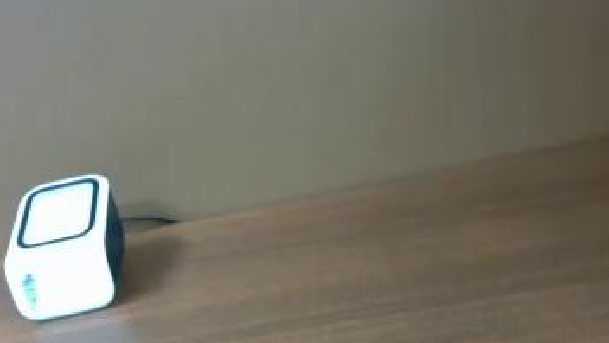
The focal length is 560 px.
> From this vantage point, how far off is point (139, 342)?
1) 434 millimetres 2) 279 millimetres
1
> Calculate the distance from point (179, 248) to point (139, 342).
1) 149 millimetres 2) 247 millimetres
1
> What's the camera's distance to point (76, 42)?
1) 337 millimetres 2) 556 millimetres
2
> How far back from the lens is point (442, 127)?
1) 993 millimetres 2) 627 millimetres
2
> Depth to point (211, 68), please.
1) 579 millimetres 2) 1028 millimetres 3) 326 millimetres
1
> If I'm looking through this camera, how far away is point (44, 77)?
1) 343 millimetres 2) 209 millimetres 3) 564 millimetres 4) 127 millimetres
3
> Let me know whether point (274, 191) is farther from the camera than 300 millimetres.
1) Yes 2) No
1
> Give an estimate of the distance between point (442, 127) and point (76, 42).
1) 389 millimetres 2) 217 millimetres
1
